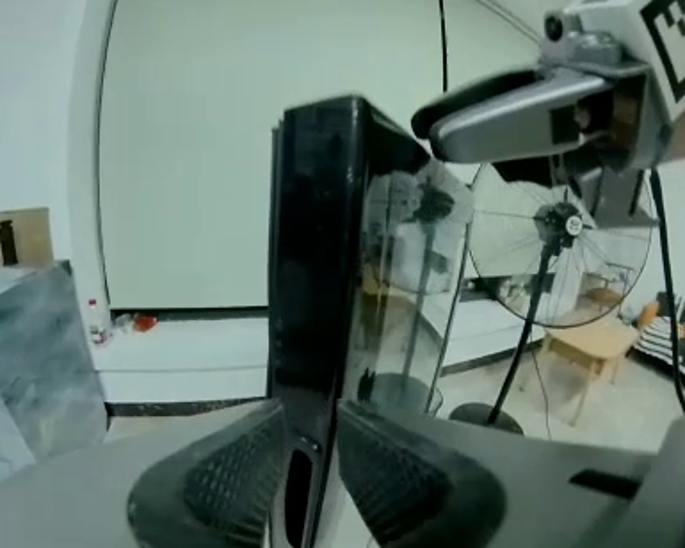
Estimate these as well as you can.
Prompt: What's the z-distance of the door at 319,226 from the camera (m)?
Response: Looks like 0.10 meters.

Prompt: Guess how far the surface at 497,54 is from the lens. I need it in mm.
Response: Maybe 1463 millimeters.

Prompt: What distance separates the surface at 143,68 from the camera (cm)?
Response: About 80 centimeters.

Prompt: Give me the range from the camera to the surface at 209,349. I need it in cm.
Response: Maybe 109 centimeters.

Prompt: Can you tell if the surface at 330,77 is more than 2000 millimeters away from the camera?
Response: No

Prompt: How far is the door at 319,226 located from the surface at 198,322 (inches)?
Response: Best guess: 55 inches.

